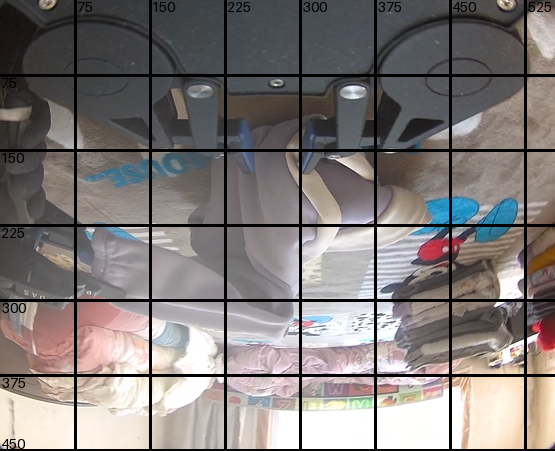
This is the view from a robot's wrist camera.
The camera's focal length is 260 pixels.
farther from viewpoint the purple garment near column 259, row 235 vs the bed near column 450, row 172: the bed
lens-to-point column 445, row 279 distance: 44.5 centimeters
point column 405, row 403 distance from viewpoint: 125.7 centimeters
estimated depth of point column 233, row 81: 5.6 centimeters
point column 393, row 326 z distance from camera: 86.2 centimeters
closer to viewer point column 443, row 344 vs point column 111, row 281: point column 111, row 281
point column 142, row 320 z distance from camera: 69.2 centimeters
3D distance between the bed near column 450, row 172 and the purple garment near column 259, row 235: 21.0 centimeters
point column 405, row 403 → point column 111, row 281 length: 184.4 centimeters
